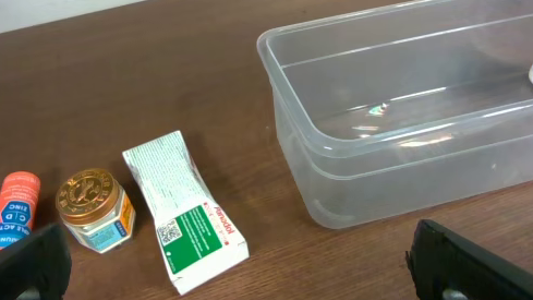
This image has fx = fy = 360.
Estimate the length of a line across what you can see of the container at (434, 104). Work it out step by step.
True size ≈ 15.5 cm
Edges: (422, 0), (462, 196)
Size in the image = √((462 − 422)² + (196 − 0)²) = 200 px
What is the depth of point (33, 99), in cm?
40.1
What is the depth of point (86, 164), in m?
0.320
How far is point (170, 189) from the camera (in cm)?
25.1
